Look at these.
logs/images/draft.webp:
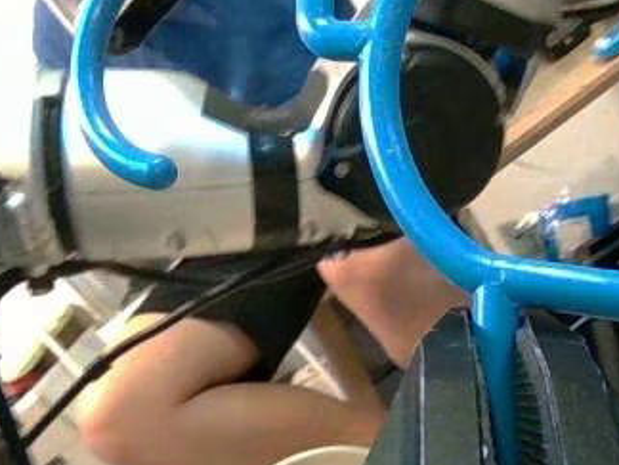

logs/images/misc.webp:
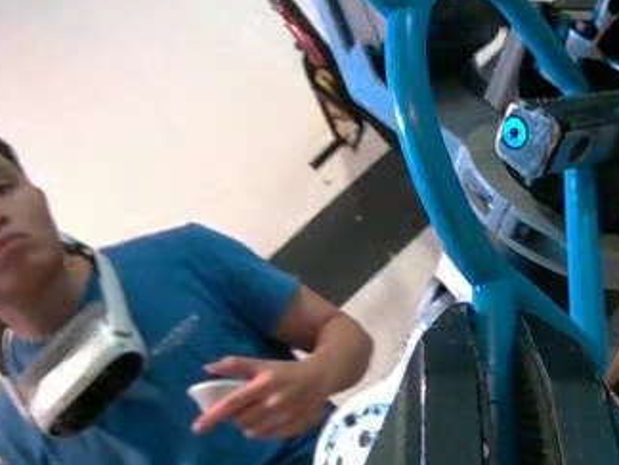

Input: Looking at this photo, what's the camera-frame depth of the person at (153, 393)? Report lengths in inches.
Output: Approx. 41.6 inches.
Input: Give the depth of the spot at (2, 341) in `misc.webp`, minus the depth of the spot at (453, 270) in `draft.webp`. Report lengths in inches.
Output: 39.9 inches.
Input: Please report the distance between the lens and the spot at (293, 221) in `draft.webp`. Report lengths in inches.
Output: Approx. 11.2 inches.
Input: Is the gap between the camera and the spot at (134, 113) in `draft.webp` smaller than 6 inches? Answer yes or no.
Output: No.
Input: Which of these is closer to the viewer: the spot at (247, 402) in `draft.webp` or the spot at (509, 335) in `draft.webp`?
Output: The spot at (509, 335) in `draft.webp`.
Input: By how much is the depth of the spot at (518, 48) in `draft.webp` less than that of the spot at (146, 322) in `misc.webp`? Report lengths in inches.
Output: 31.1 inches.
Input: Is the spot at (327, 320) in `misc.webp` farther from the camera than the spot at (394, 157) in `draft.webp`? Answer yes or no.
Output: Yes.
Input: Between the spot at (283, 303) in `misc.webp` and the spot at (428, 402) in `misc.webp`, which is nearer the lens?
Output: The spot at (428, 402) in `misc.webp`.
